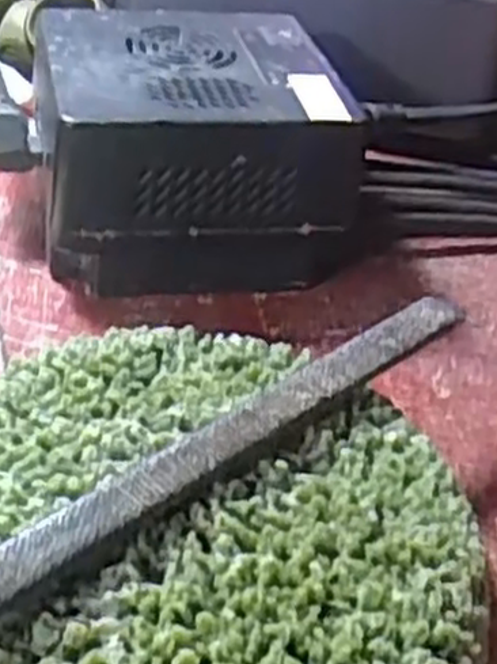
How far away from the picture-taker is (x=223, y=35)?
10.96 inches

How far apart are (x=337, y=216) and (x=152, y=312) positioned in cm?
5.3

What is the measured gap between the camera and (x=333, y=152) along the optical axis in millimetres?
247

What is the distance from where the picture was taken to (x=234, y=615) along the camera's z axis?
0.15 meters

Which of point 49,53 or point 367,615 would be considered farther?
point 49,53

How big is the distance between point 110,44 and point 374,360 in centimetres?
12.1

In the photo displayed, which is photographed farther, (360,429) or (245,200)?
(245,200)

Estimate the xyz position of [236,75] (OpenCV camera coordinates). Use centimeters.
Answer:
(-0.3, -6.6, 25.7)

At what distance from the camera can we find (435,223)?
0.976 ft

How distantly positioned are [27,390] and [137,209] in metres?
0.07

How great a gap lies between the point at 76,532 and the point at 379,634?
0.161 feet

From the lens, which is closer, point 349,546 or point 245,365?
point 349,546

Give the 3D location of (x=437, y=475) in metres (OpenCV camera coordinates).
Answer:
(0.035, 0.026, 0.188)

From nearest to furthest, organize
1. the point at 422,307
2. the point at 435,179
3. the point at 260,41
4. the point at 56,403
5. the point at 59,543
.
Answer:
the point at 59,543, the point at 56,403, the point at 422,307, the point at 260,41, the point at 435,179

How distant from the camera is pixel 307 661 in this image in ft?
0.50

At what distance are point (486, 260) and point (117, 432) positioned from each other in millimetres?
152

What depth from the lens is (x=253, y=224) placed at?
253mm

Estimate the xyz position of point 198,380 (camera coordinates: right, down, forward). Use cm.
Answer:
(-1.0, 1.0, 20.0)

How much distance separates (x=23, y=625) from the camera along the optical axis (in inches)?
5.94

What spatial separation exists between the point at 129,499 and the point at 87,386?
1.36 inches

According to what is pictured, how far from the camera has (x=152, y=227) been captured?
24.6 centimetres

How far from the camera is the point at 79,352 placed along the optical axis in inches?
7.94

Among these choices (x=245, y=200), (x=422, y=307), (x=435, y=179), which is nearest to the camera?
(x=422, y=307)
